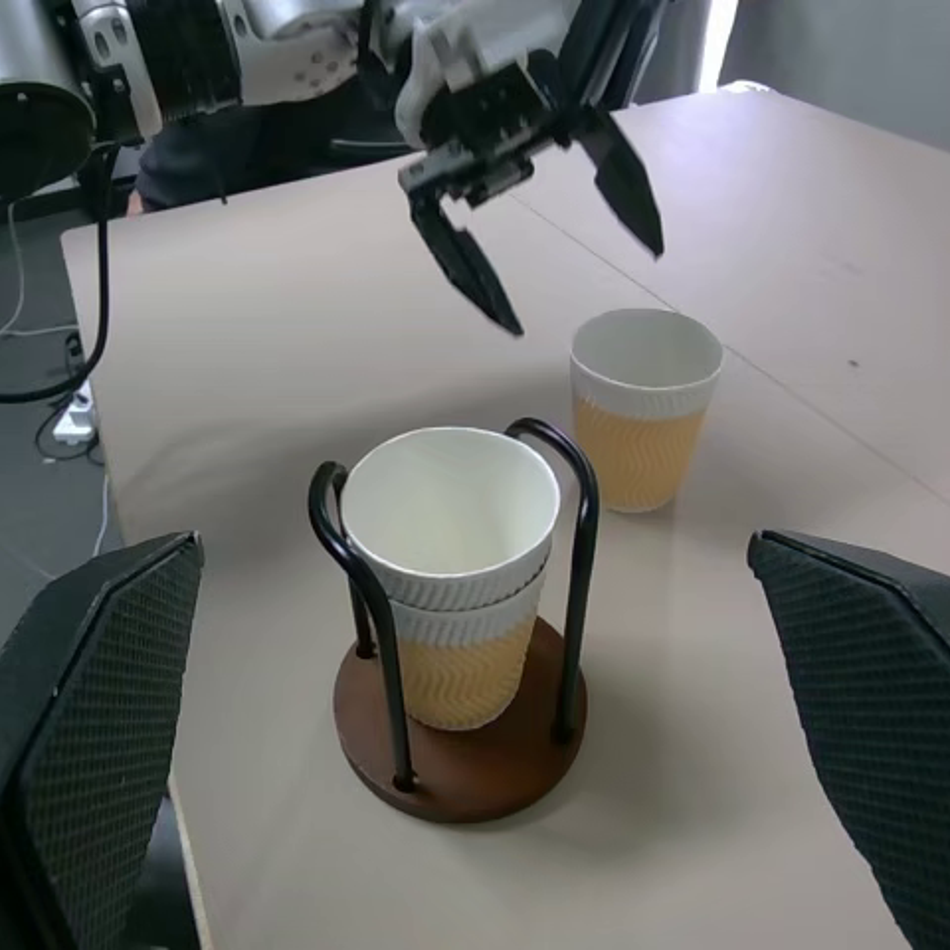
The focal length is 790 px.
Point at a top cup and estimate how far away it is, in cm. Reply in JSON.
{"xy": [450, 509], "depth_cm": 29.1}
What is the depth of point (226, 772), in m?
0.304
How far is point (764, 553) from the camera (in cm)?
10.2
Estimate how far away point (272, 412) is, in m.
0.483
